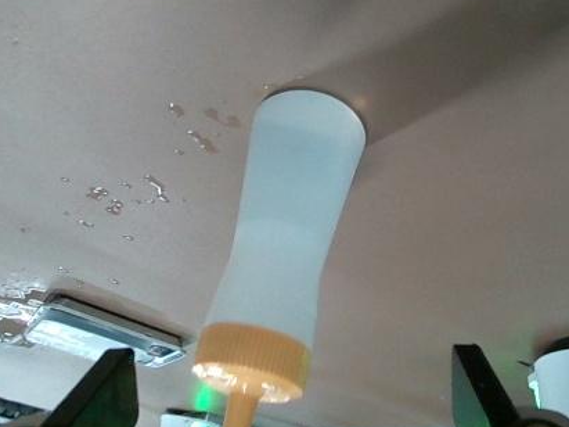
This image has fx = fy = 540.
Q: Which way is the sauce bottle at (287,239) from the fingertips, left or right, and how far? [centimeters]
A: left by 1.0 centimeters
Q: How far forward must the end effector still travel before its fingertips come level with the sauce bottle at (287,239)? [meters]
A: 0.103 meters
